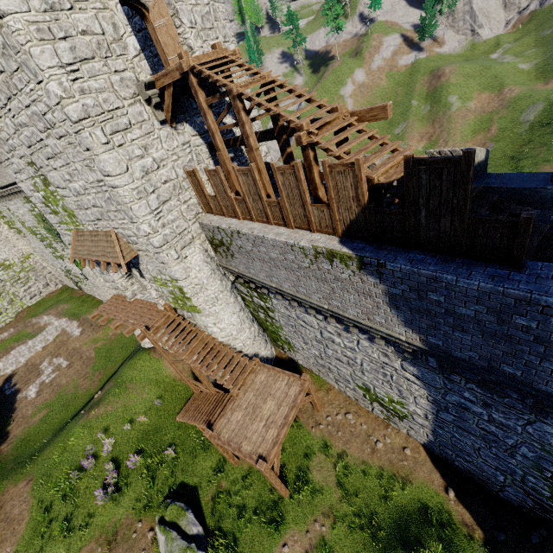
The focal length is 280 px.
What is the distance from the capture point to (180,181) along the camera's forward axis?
480 inches

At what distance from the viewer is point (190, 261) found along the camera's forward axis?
12.9 meters

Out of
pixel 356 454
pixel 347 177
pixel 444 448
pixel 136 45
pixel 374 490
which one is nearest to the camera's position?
pixel 347 177

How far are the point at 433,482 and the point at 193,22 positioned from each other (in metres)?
21.5

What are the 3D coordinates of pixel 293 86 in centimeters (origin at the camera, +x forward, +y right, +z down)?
(866, 53, -594)

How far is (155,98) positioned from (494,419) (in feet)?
51.1

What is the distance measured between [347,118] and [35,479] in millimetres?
23902

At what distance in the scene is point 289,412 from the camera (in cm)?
1179

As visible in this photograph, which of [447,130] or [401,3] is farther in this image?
[401,3]

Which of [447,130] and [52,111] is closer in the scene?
[52,111]

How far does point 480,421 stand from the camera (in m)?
8.30

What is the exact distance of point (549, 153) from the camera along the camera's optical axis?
1373 inches

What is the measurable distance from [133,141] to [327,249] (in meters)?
8.50

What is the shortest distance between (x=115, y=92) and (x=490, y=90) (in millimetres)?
62298

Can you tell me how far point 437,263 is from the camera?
19.4ft

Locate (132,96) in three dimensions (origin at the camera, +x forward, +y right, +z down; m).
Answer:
(10.23, -5.33, -6.67)

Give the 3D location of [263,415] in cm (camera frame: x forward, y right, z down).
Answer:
(1211, -59, 607)

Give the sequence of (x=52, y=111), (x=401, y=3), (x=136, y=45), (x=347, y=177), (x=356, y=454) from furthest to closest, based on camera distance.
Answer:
(x=401, y=3)
(x=356, y=454)
(x=136, y=45)
(x=52, y=111)
(x=347, y=177)

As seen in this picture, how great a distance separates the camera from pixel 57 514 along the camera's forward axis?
46.6ft

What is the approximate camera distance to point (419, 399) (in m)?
9.93

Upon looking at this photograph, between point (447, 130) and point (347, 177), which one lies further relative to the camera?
point (447, 130)

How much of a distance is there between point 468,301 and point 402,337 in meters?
2.42

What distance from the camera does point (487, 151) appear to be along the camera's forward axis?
8258 mm
